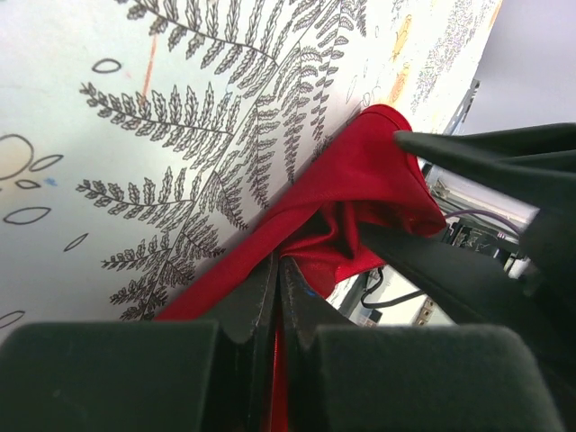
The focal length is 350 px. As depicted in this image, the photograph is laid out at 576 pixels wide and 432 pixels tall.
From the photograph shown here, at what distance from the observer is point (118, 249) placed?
0.267 ft

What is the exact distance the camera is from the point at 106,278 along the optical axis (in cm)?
8.2

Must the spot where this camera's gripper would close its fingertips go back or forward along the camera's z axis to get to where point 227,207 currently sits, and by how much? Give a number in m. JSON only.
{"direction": "back", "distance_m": 0.037}

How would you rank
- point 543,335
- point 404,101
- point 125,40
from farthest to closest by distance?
point 404,101 > point 543,335 > point 125,40

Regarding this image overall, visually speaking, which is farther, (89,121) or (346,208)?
(346,208)

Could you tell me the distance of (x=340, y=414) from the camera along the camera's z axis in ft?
0.093

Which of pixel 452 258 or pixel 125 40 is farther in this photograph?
pixel 452 258

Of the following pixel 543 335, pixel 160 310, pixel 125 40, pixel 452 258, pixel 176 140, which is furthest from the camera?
pixel 452 258

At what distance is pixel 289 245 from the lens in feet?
0.457

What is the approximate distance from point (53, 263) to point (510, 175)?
132mm

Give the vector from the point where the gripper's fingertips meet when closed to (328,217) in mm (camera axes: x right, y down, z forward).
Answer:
(21, -19, 1)

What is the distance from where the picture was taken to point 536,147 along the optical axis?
0.143 m

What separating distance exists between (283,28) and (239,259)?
7.1 cm

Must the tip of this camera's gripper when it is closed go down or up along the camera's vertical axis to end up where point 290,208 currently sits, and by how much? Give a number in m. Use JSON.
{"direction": "up", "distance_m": 0.022}

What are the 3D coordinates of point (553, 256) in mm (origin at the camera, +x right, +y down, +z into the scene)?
(117, 16, 149)

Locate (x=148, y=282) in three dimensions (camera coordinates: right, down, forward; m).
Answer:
(-0.036, 0.017, 0.096)

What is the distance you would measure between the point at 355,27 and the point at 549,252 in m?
0.125

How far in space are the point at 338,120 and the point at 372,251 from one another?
0.199 feet

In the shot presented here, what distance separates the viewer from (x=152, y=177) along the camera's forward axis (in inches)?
3.19

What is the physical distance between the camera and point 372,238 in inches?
6.14

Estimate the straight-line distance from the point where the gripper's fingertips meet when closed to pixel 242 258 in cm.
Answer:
3.3

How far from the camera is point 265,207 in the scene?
0.444 feet

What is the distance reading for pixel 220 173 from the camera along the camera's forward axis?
0.102m

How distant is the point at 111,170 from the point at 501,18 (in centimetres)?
59.5

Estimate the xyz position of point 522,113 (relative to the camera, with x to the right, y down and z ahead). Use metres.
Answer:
(0.398, -0.174, 0.575)

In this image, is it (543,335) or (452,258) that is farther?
(452,258)

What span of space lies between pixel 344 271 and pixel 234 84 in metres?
0.104
